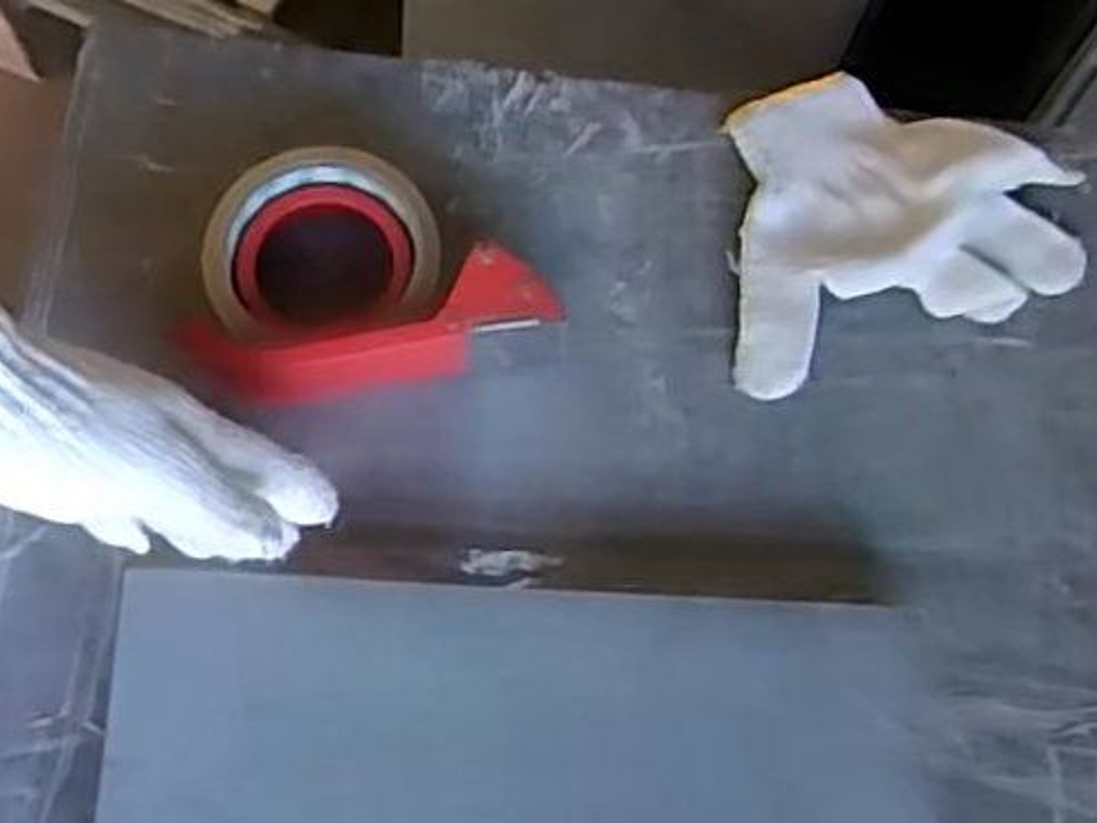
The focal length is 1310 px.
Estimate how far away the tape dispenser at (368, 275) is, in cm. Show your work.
Edge pixels: (195, 319), (561, 319)
Real size: about 15.0 cm
Size in pixels = 561 - 195 = 366 px
Depth = focal length * real size / size in pixels = 1310 * 15.0 / 366 = 53.7 cm
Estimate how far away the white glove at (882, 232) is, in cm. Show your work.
Edge pixels: (732, 260), (1087, 257)
Real size: about 14.7 cm
Size in pixels = sqrt((1087 - 732)^2 + (260 - 257)^2) = 355 px
Depth = focal length * real size / size in pixels = 1310 * 14.7 / 355 = 54.2 cm
